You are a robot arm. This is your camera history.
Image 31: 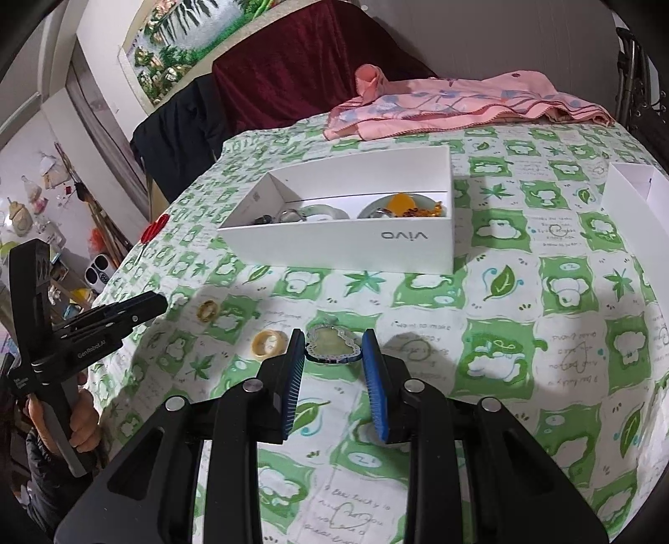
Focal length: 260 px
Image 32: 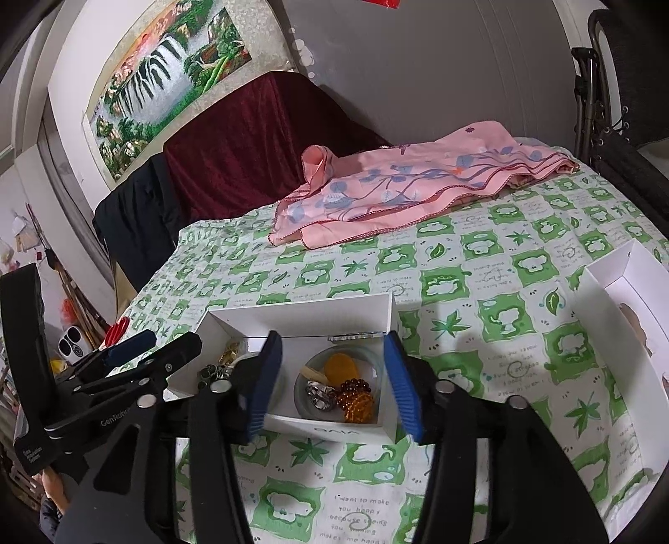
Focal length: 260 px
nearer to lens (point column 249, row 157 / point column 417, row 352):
Point column 417, row 352
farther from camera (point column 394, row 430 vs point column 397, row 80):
Point column 397, row 80
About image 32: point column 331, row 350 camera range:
19.5cm
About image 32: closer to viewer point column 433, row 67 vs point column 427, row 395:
Point column 427, row 395
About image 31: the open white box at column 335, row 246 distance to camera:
16.8cm
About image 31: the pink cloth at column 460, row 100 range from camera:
29.0cm
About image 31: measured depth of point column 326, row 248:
17.3cm
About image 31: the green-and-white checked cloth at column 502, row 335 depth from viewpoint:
11.1cm
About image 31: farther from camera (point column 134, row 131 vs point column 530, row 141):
Point column 134, row 131
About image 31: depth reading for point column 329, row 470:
9.8cm
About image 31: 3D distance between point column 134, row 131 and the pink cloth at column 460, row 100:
122.1cm
